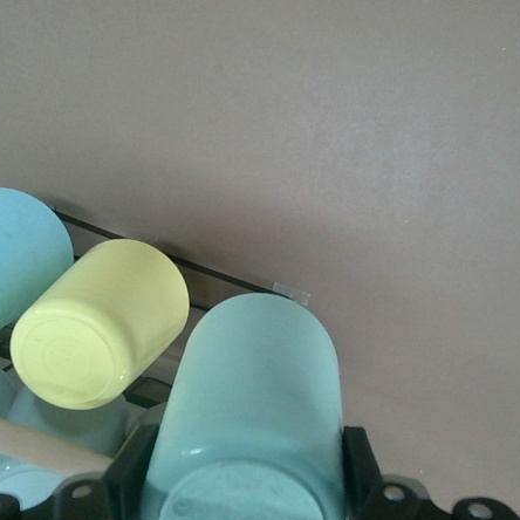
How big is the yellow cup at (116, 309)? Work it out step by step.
True size ≈ 9.3 cm
Edges: (34, 391), (168, 258)
Apparent size = sqrt((168 - 34)^2 + (391 - 258)^2) = 189 px
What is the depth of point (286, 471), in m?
0.12
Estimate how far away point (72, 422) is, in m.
0.25
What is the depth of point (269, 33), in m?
0.32
